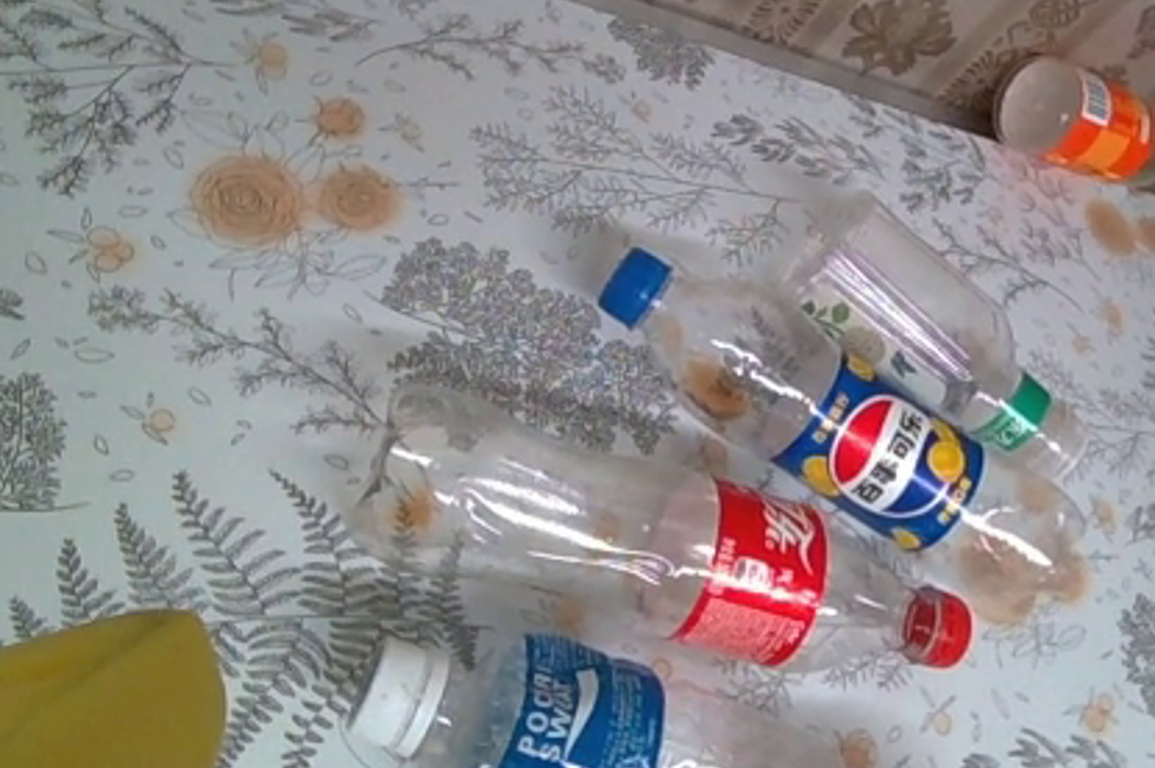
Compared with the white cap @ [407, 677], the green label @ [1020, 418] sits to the right in the photo.
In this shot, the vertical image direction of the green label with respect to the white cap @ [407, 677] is up.
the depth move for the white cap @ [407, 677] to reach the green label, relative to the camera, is farther
